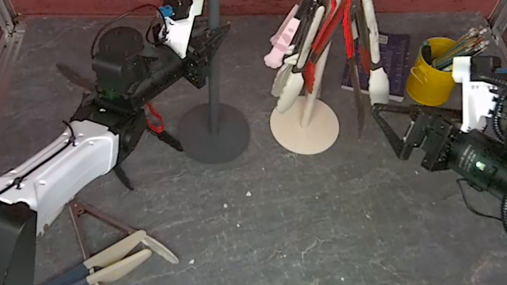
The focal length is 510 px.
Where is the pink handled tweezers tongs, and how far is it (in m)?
(282, 39), 0.796 m
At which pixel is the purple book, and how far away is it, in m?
(397, 47), 1.167 m
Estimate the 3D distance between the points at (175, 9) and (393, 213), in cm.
56.3
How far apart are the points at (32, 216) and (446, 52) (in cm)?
84.6
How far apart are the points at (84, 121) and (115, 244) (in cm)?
30.1
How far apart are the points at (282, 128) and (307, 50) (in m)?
0.283
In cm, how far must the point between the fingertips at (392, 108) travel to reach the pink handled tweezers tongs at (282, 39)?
19.9
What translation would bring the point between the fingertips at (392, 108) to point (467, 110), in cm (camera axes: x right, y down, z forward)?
5.9, -0.5, -9.1
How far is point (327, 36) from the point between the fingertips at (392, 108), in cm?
15.5
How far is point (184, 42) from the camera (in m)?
0.719
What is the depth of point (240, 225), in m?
0.914
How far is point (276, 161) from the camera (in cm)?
99.3
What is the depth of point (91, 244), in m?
0.892
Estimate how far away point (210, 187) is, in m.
0.963
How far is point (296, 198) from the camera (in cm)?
94.8
